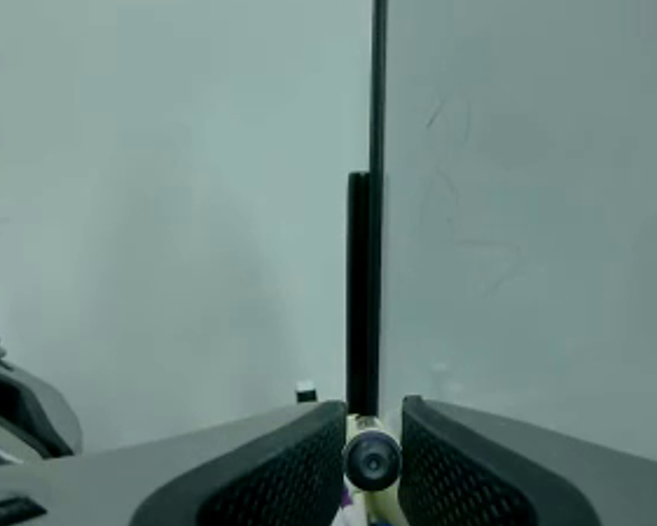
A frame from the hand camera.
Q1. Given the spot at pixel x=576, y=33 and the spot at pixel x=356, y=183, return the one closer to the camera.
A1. The spot at pixel x=576, y=33

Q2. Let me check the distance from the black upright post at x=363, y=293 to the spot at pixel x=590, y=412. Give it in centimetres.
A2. Approx. 16.4 cm

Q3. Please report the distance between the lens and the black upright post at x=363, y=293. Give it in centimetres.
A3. Approx. 22.2 cm

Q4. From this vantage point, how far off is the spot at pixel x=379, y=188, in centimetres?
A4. Approx. 19.6 cm

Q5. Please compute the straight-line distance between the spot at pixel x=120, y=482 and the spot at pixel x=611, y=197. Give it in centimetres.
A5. Approx. 10.6 cm

